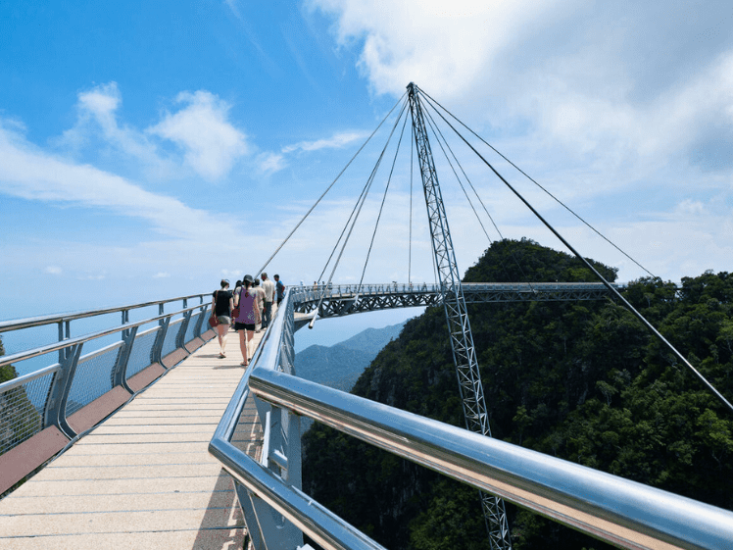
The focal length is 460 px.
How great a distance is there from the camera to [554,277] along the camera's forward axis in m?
72.5

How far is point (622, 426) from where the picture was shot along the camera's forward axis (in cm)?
3797

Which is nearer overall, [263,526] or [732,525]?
[732,525]

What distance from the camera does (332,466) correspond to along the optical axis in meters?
61.8

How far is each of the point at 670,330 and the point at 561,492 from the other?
5382cm

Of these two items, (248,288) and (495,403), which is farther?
(495,403)

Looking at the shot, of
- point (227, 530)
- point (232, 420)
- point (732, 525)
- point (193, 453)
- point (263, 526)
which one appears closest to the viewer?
point (732, 525)

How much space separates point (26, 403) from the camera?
4.11m

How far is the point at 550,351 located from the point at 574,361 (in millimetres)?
4186

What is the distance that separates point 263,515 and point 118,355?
557 centimetres

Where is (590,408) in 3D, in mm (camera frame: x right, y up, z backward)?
(22484, -13462, -46689)

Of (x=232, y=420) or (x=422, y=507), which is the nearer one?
(x=232, y=420)

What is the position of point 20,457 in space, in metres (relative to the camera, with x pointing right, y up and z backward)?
(-2.99, -1.57, -3.81)

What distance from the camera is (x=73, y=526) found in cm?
294

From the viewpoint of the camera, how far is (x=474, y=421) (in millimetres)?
38074

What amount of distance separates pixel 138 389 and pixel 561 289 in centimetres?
5933

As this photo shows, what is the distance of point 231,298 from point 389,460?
56.1m

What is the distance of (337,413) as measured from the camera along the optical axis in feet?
4.38

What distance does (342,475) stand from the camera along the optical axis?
61466 mm

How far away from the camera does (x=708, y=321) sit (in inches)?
1676

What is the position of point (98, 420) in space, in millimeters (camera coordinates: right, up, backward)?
(-3182, -1722, -5281)

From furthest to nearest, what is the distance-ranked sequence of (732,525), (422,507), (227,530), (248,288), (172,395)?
(422,507) → (248,288) → (172,395) → (227,530) → (732,525)

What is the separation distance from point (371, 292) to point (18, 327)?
38103 mm
